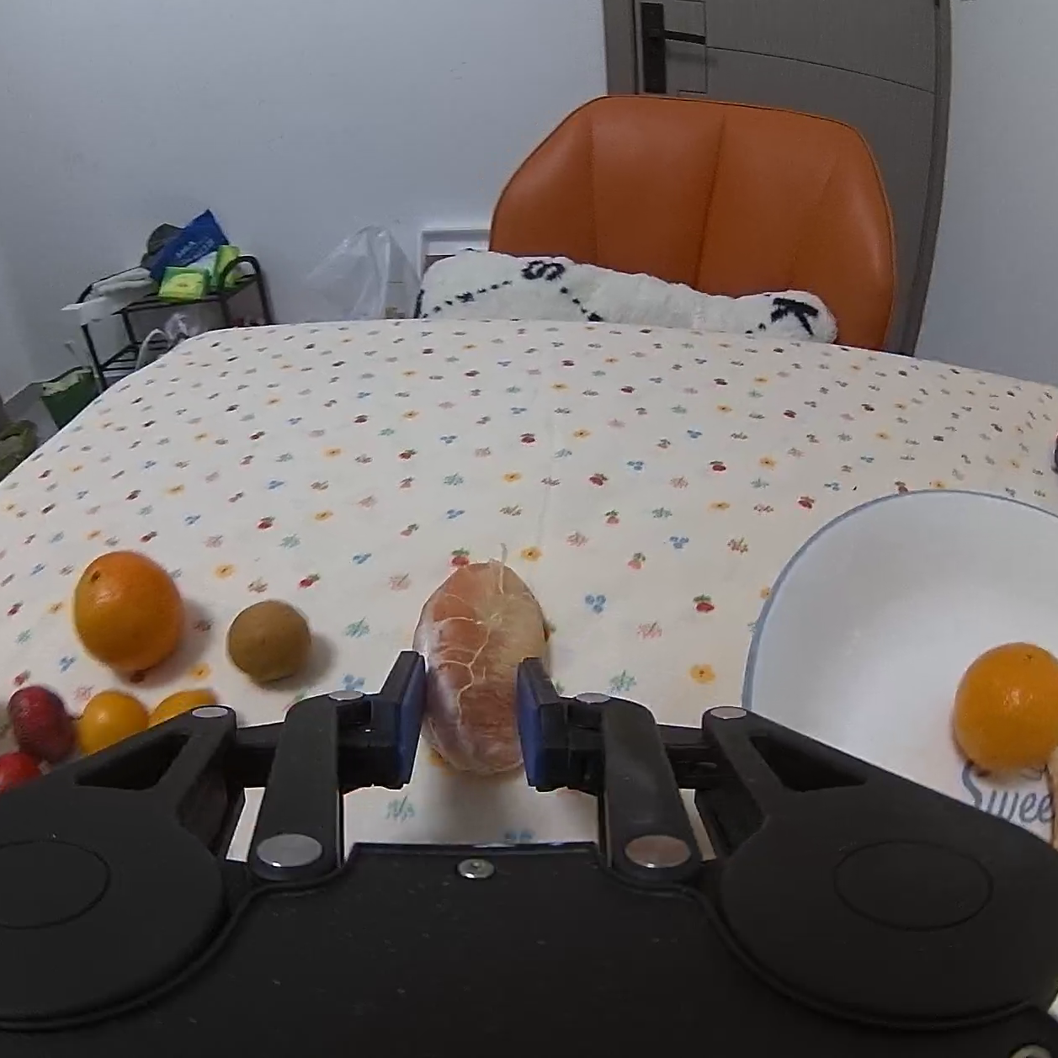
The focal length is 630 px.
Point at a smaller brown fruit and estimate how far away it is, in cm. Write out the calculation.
Pixel: (269, 640)
Edge pixels: (257, 602), (280, 681)
Span in pixels = sqrt((280 - 257)^2 + (681 - 602)^2) = 82 px
Real span: about 2.5 cm
Distance from the camera = focal length * real span / span in pixels = 630 * 2.5 / 82 = 19.2 cm
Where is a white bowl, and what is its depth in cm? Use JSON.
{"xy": [878, 569], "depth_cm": 16.8}
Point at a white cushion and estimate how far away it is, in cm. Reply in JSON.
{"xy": [625, 297], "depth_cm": 60.7}
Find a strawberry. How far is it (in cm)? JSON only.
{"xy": [39, 722], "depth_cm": 15.5}
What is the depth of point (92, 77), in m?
1.323
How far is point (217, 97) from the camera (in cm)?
136.0
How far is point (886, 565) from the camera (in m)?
0.169
